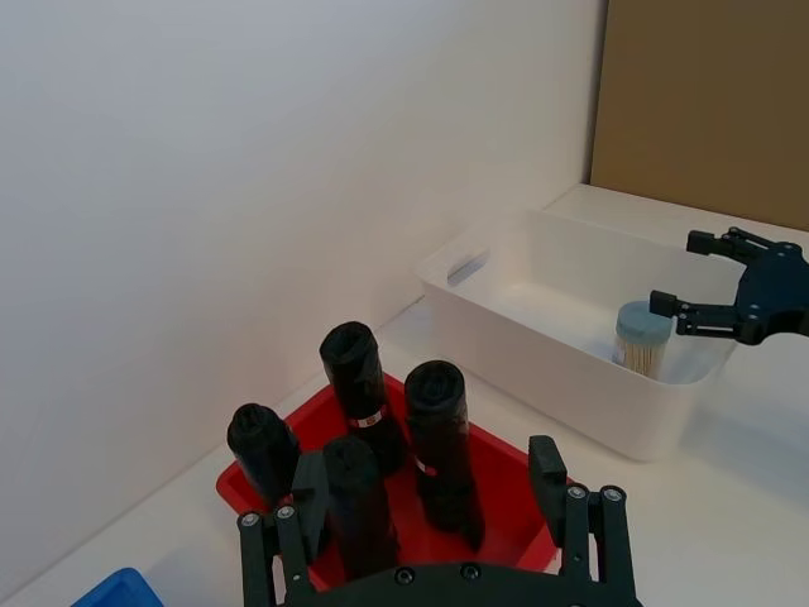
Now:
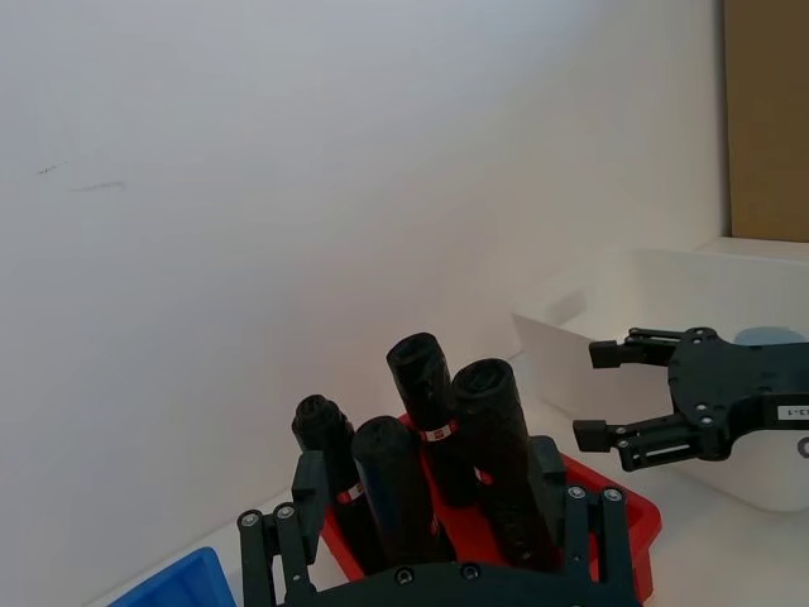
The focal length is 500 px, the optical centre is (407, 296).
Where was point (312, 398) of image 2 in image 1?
[248, 409]
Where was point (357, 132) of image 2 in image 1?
[261, 73]
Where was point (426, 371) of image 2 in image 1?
[366, 369]
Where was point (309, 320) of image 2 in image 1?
[207, 294]
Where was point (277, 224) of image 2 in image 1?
[167, 186]
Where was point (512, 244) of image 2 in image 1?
[414, 198]
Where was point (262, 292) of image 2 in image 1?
[151, 268]
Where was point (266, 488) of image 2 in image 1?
[164, 472]
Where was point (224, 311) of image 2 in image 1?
[105, 294]
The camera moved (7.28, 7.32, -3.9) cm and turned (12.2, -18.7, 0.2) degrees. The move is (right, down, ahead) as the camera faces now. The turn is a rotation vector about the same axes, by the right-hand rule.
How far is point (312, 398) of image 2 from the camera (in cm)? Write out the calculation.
In image 1: (248, 409)
Lens distortion: small
With the camera's turn undone = (248, 409) rotated by (-12.2, 18.7, -0.2) degrees = (412, 521)
Shift in y = 521 - 398 = 123 px
Pixels from centre = 521 - 296 = 225 px
Depth = (focal length * move down - pixels from centre * move ahead) / shift = (500 * 7.32 - 225 * (-3.9)) / 123 = (3660 - (-877.5)) / 123 = 4537.5 / 123 = 36.9 cm
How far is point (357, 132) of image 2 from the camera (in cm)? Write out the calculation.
In image 1: (261, 73)
Lens distortion: small
With the camera's turn undone = (261, 73) rotated by (-12.2, 18.7, -0.2) degrees = (432, 198)
Shift in x = 432 - 357 = 75 px
Pixels from centre = 432 - 407 = 25 px
Depth = (focal length * move right - pixels from centre * move ahead) / shift = (500 * 7.28 - 25 * (-3.9)) / 75 = (3640 - (-97.5)) / 75 = 3737.5 / 75 = 49.8 cm
